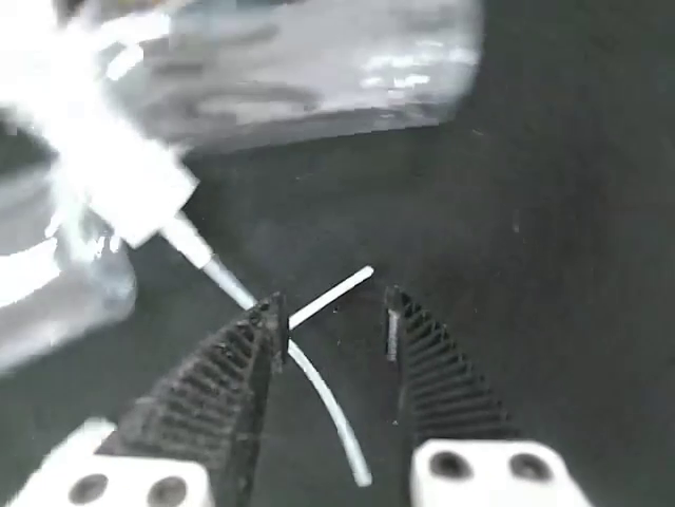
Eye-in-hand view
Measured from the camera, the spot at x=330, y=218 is 165 mm away.
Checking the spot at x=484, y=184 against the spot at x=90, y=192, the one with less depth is the spot at x=90, y=192.
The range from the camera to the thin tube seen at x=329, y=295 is 169 mm.
